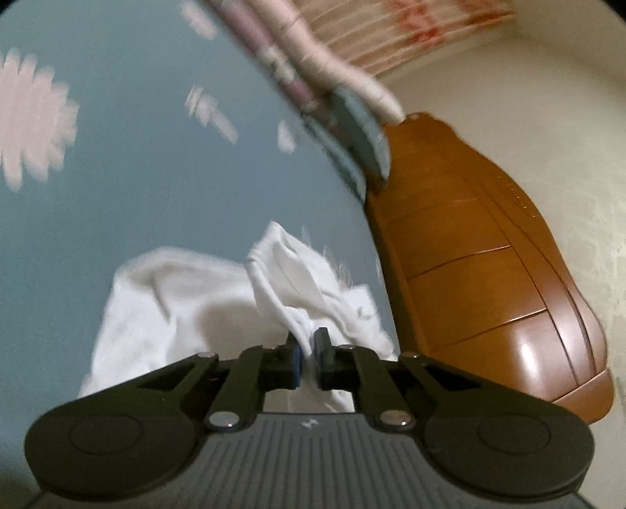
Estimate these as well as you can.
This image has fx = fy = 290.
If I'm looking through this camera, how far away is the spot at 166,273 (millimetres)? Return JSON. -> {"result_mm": 182}
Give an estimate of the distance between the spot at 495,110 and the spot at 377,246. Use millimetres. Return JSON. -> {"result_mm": 1160}
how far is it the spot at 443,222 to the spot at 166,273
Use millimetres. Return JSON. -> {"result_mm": 943}
